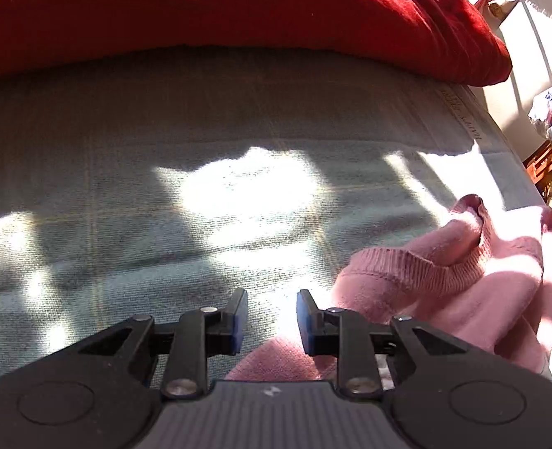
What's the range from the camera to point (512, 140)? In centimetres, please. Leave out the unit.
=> 122.6
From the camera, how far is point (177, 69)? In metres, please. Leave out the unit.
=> 0.270
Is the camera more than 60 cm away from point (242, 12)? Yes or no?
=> No.
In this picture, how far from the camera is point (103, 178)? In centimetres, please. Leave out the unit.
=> 19.7
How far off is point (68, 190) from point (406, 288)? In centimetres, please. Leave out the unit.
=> 24.3
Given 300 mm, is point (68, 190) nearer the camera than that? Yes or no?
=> Yes.
